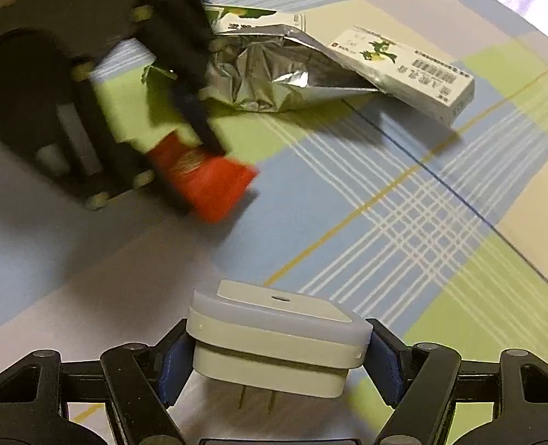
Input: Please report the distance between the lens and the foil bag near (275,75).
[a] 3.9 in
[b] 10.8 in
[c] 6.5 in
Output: [b]
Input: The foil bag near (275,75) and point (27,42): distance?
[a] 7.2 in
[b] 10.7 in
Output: [a]
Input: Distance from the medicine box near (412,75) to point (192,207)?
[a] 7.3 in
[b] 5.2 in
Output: [a]
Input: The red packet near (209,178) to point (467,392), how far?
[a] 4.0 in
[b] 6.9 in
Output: [b]
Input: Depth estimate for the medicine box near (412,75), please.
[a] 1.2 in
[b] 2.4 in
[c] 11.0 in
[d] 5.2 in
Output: [c]
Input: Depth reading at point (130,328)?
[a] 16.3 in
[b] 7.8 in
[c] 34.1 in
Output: [b]
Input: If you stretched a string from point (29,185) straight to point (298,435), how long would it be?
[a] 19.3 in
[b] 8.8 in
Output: [b]
